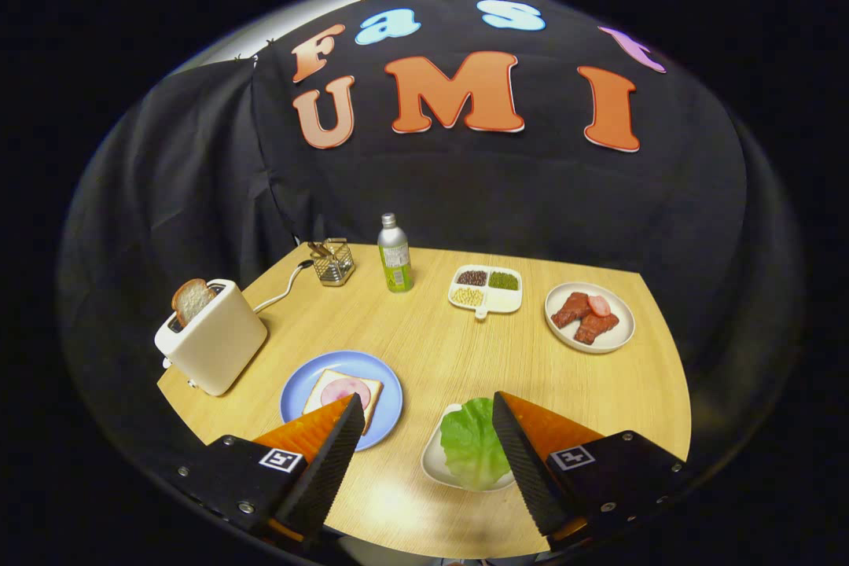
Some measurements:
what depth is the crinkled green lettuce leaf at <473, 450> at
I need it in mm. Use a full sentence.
The distance from the camera to the crinkled green lettuce leaf at <473, 450> is 265 millimeters.
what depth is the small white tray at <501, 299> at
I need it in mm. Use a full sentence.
The distance from the camera to the small white tray at <501, 299> is 524 millimeters.
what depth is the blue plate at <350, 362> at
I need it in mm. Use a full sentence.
The distance from the camera to the blue plate at <350, 362> is 415 millimeters.
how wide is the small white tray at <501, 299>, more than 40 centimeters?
No
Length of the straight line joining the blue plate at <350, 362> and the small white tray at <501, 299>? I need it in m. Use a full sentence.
A string stretched from the blue plate at <350, 362> to the small white tray at <501, 299> would measure 0.33 meters.
